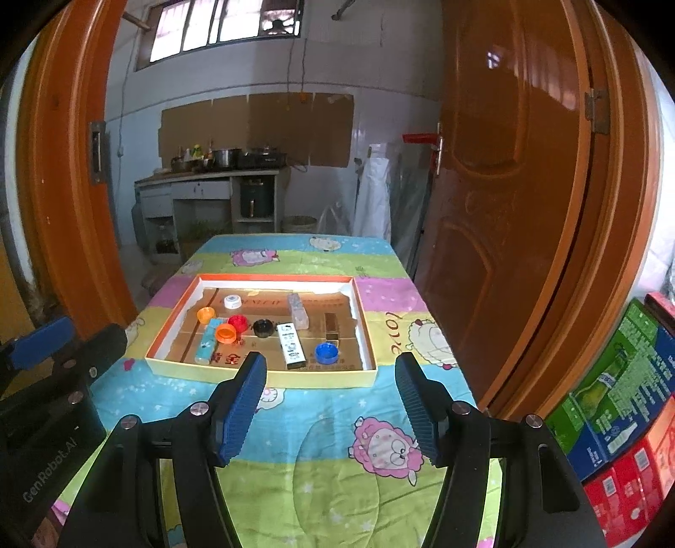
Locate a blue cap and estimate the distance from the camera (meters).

(327, 352), 0.343 m

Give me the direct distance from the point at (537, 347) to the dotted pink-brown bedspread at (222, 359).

not visible

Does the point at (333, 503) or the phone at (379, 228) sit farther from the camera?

no phone visible

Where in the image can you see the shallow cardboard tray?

(281, 379)

